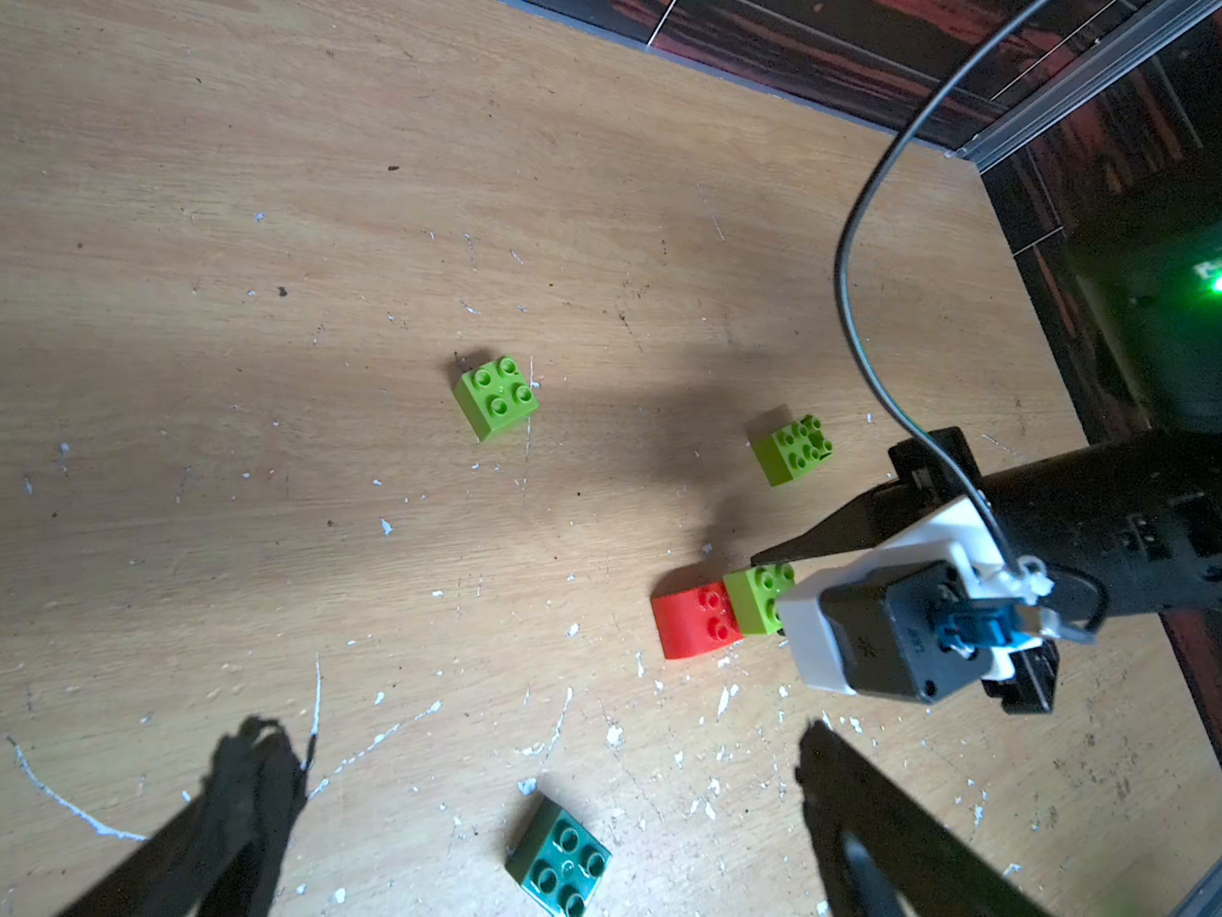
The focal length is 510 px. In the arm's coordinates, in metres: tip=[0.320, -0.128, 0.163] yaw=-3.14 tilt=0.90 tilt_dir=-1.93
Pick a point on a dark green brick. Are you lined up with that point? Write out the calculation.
Dark green brick: at (558, 857)
Where the gripper would land if it went straight down: (395, 704)
Offset right in the image ≈ 0.072 m
Offset up in the image ≈ -0.058 m
Image right, in the arm's axes = (cos(yaw), sin(yaw)) = (cos(-3.14), sin(-3.14)) = (-1.000, -0.002)
Image up, in the arm's axes = (-sin(yaw), cos(yaw)) = (0.002, -1.000)
Move = offset right × image right + offset up × image up = 0.072 × (-1.000, -0.002) + (-0.058) × (0.002, -1.000) = (-0.072, 0.058) m
New position = tip + move = (0.320, -0.128) + (-0.072, 0.058) = (0.248, -0.070) m
Distance to move = √((-0.072)² + 0.058²) = 0.092 m
Lined up (within 0.02 m)? 0.092 ≥ 0.02, so no
